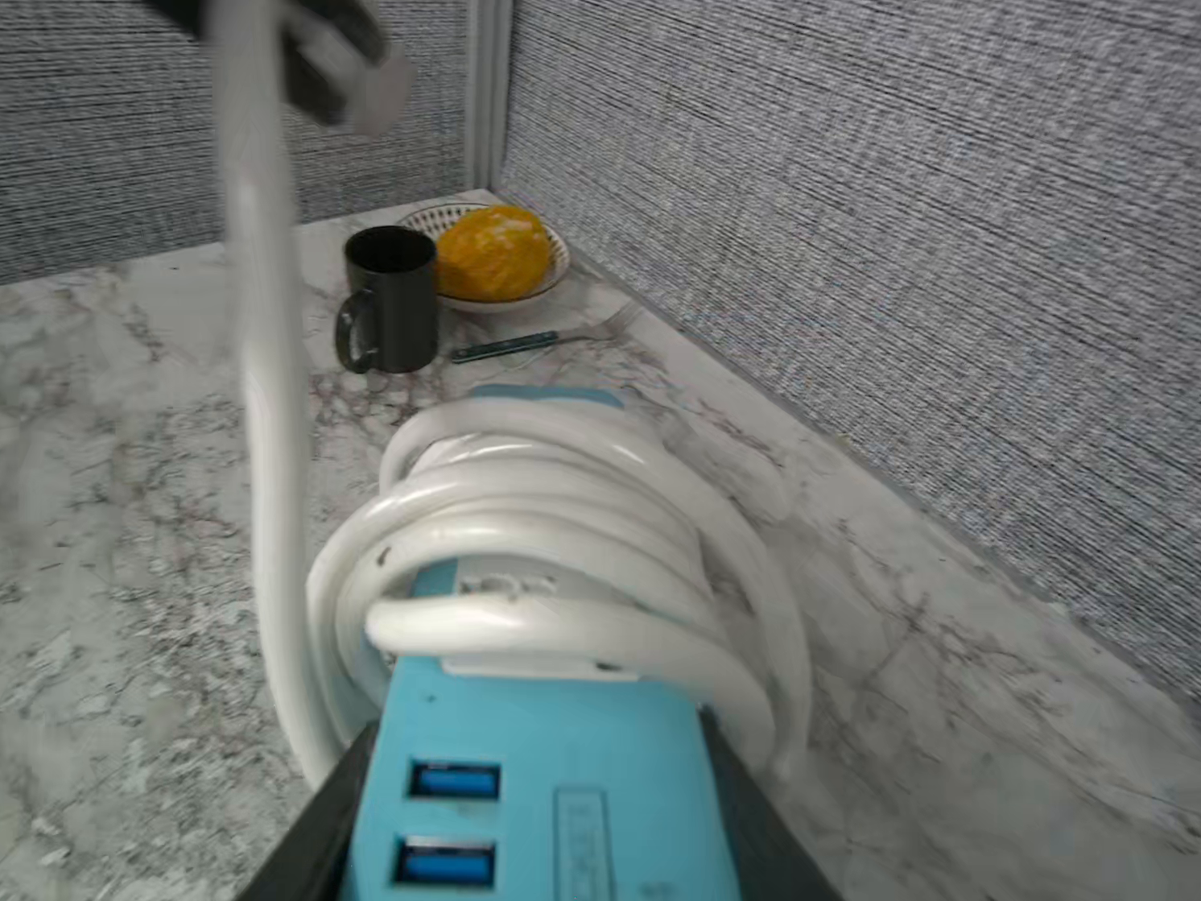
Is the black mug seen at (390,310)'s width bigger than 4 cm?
yes
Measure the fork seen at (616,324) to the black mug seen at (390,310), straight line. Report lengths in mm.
About 262 mm, straight-line.
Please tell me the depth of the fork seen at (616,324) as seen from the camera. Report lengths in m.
It's roughly 0.624 m from the lens.
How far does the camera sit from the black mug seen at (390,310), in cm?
48.6 cm from the camera.
